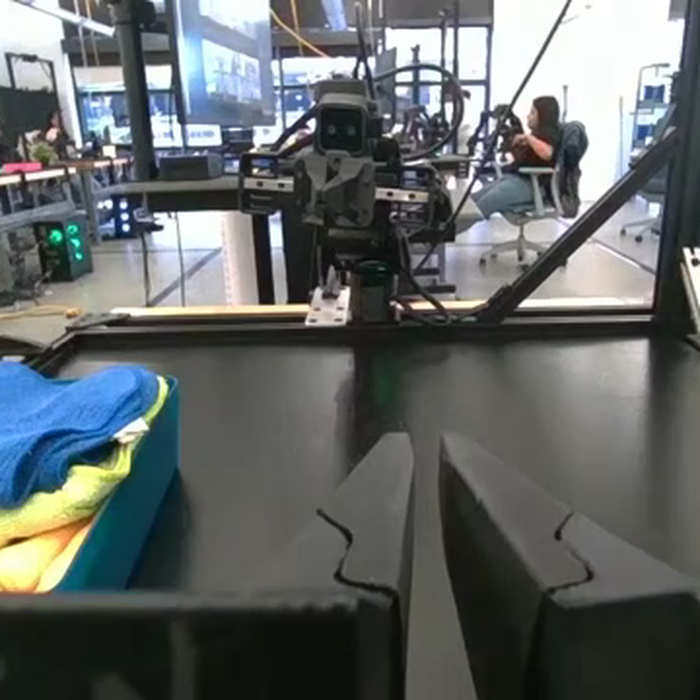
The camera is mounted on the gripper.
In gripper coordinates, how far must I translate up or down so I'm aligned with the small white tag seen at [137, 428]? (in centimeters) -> In the gripper's own frame, the vertical correction needed to align with the small white tag seen at [137, 428] is 11.4 centimeters down.
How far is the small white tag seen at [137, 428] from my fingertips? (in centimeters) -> Around 30.7 centimeters to the small white tag seen at [137, 428].
